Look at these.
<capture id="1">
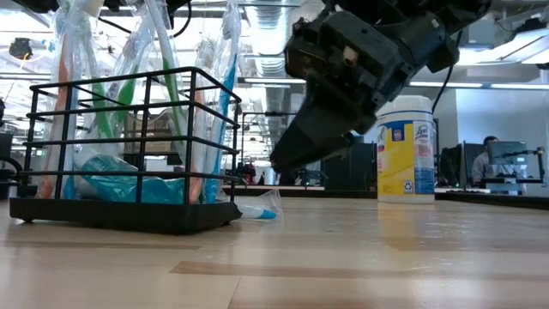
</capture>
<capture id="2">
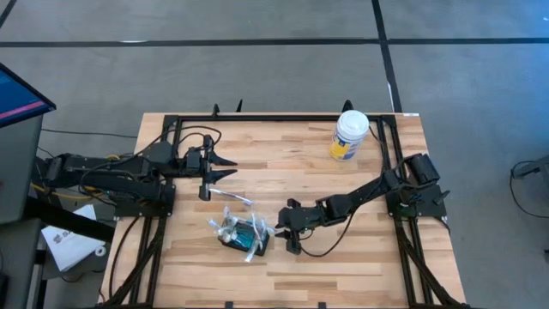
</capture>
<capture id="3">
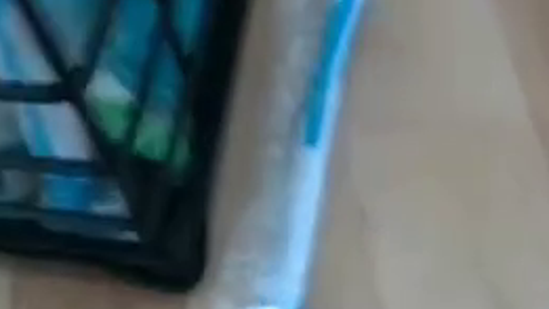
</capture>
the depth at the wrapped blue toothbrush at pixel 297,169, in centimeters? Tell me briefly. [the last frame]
Roughly 17.3 centimetres from the viewpoint.
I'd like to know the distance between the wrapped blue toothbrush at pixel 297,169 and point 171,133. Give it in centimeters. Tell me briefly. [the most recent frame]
Around 3.7 centimetres.
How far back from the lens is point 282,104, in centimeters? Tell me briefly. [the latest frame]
18.7 centimetres, roughly.
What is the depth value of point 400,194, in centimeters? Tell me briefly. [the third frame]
Its depth is about 17.2 centimetres.
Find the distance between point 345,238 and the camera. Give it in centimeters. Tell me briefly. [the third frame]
16.7 centimetres or so.
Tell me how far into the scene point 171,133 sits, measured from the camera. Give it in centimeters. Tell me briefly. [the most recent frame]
Around 15.1 centimetres.
